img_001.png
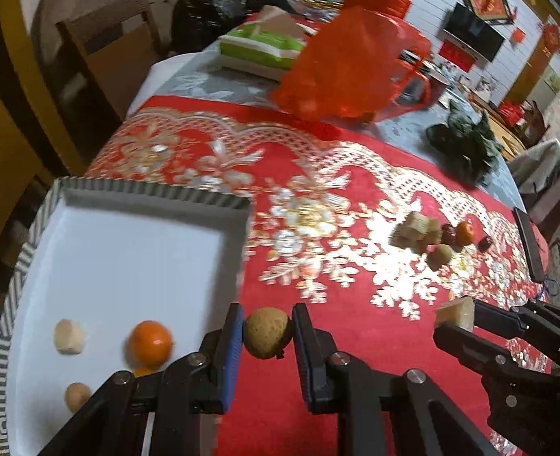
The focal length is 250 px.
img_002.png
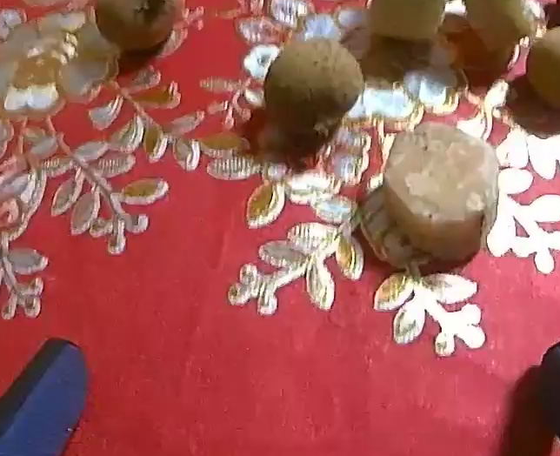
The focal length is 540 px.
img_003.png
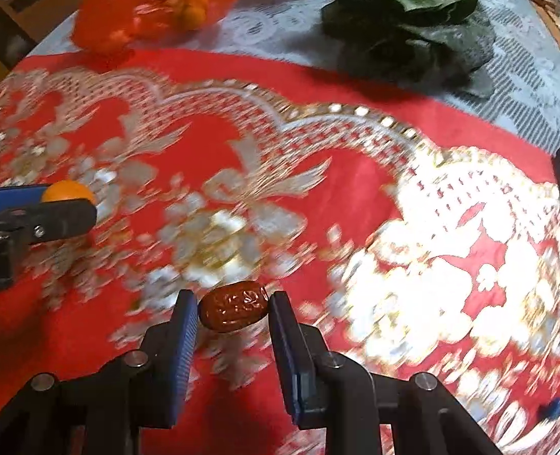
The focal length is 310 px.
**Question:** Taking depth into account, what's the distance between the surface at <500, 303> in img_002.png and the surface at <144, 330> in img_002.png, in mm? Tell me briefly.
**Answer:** Roughly 84 millimeters in a straight line.

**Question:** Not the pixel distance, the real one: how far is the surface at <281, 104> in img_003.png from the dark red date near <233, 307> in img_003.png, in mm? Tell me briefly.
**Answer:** 159 millimeters or so.

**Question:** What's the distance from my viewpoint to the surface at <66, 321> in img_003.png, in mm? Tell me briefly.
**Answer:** Looks like 161 millimeters.

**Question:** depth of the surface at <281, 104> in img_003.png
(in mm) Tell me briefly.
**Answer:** 220 millimeters from the camera.

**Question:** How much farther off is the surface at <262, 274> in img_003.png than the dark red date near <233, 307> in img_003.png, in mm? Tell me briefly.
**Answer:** Around 50 millimeters, I think.

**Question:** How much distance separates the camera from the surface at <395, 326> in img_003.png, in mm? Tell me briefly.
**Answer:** Close to 152 millimeters.

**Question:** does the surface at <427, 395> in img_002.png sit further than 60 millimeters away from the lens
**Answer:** Yes.

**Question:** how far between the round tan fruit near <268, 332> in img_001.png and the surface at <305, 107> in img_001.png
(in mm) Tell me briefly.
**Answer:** Roughly 306 millimeters in a straight line.

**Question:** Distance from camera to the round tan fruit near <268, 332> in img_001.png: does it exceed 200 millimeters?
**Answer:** No.

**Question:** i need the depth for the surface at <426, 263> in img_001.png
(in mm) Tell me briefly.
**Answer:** Around 251 millimeters.

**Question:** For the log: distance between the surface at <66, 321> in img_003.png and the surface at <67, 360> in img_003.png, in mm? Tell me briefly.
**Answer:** That's roughly 26 millimeters.

